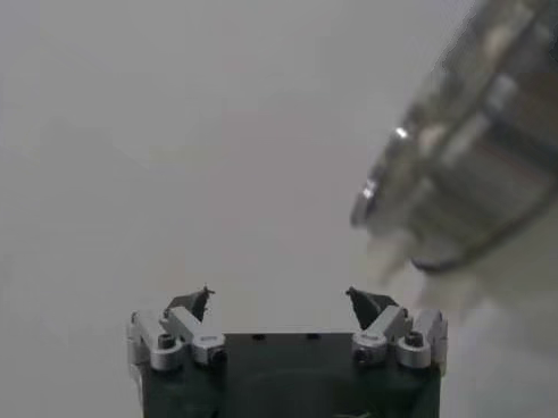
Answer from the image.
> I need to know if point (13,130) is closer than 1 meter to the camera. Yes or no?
yes
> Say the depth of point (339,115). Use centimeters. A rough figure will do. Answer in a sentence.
From the viewpoint of this photo, point (339,115) is 59 centimeters away.
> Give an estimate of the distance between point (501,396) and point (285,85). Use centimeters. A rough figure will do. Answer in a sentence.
The distance of point (501,396) from point (285,85) is about 48 centimeters.
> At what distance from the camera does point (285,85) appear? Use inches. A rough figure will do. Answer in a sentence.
Point (285,85) sits 23 inches from the camera.
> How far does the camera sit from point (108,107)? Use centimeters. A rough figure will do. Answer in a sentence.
Relative to the camera, point (108,107) sits at a depth of 57 centimeters.
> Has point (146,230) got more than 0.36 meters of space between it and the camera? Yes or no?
yes
